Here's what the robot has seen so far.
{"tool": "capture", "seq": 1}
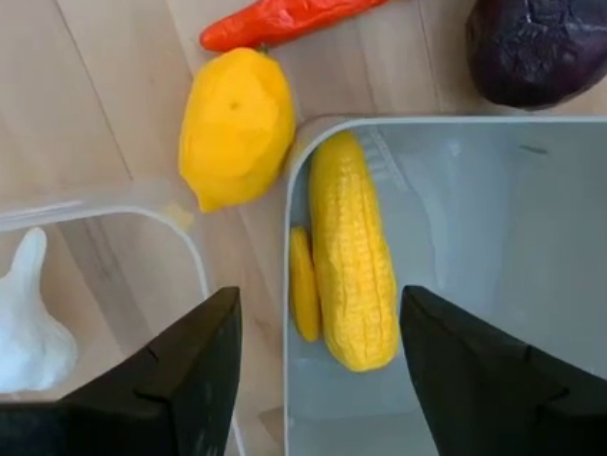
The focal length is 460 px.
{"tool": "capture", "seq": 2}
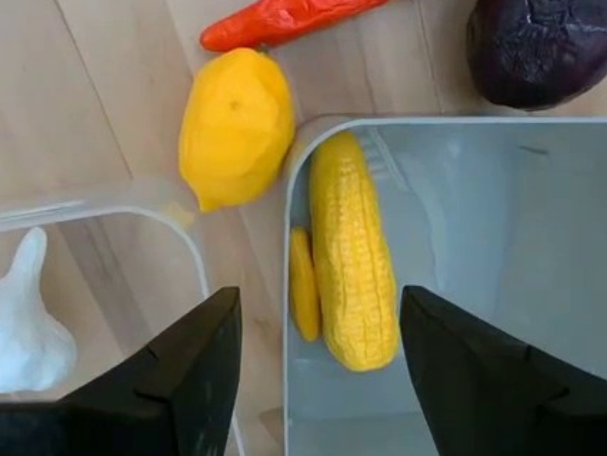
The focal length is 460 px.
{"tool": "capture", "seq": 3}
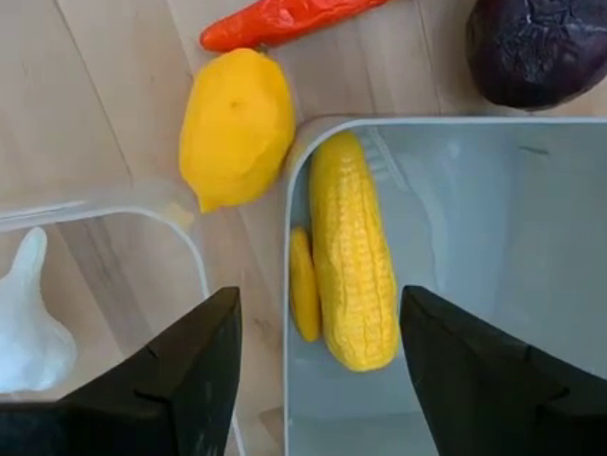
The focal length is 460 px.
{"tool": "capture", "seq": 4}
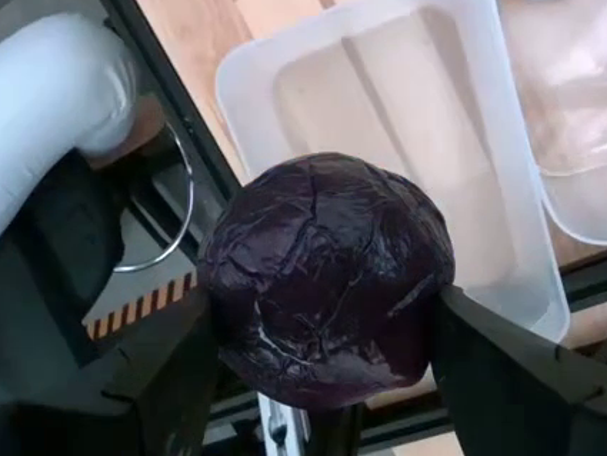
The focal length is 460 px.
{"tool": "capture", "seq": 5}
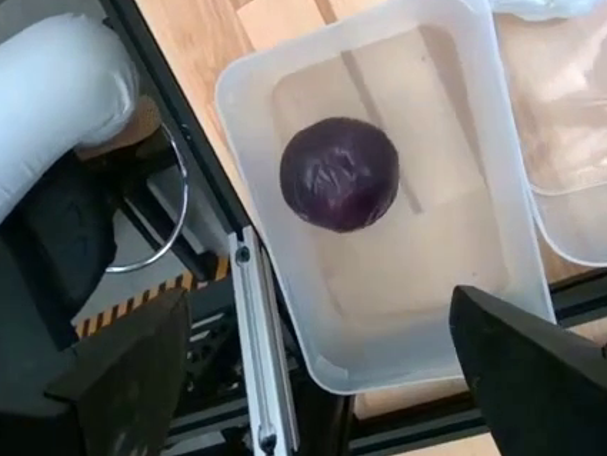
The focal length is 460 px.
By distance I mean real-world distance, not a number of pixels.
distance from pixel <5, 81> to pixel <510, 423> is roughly 65cm
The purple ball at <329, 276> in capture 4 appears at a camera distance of 9cm.
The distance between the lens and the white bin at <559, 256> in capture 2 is 22cm.
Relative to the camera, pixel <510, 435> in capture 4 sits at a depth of 7cm.
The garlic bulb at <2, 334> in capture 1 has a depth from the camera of 18cm.
